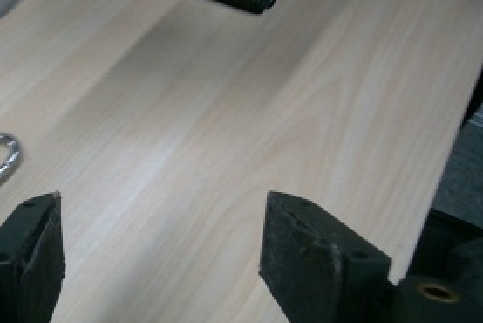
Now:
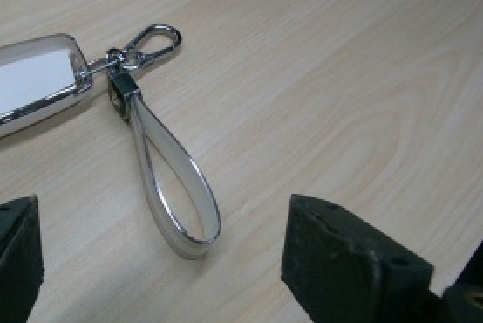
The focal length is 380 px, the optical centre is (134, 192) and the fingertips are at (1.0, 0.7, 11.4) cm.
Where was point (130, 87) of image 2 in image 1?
out of view
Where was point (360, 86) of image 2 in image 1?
[233, 155]
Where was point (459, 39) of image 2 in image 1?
[336, 65]
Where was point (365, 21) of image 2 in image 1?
[233, 67]
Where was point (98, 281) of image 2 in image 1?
out of view
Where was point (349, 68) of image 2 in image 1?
[220, 134]
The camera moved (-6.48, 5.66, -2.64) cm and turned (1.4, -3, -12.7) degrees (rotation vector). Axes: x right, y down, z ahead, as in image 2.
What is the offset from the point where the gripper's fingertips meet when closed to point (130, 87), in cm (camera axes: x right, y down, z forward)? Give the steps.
In image 1: out of view, so can't triangulate
Depth ≈ 17.0 cm
Right of the camera = (x - centre x) * depth / focal length = (130 - 134) * 17.0 / 380 = -0.2 cm
Down from the camera = (y - centre y) * depth / focal length = (87 - 192) * 17.0 / 380 = -4.7 cm
From the fingertips = (right, down, depth) - fingertips = (-0.2, -4.7, 17.0) - (1.0, 0.7, 11.4) = (-1.2, -5.4, 5.6) cm
Would the fingertips close on that exact spot? no
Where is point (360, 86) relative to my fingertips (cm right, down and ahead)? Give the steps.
In image 1: (233, 155)
Lens distortion: small
Corrected for the turn = (233, 155) rotated by (-1.4, 3, 12.7) degrees = (259, 189)
Disparity in y = 189 - 86 = 103 px
Pixels from centre = 189 - 192 = -3 px
Depth = (focal length * move down - pixels from centre * move ahead) / disparity = (380 * 5.66 - (-3) * (-2.64)) / 103 = (2150.8 - 7.92) / 103 = 2142.88 / 103 = 20.8 cm
Right of the camera ≈ 12.5 cm
Down from the camera ≈ -5.9 cm
From the fingertips = (right, down, depth) - fingertips = (12.5, -5.9, 20.8) - (1.0, 0.7, 11.4) = (11.5, -6.6, 9.4) cm
Would the fingertips close on that exact spot? no
